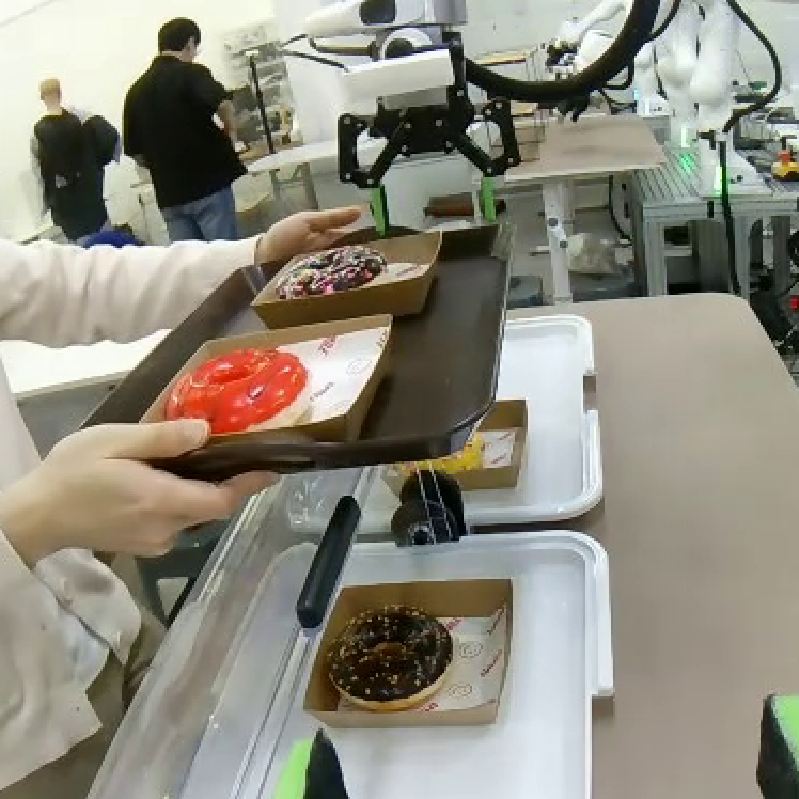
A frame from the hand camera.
The distance separating the chocolate donut at x=392, y=656 and the white display tray at x=550, y=351 is roughly 21.4 in.
The chocolate donut at x=392, y=656 sits 21.8 in from the camera.
The distance between the lens and the white display tray at x=550, y=351 is 38.4 in.
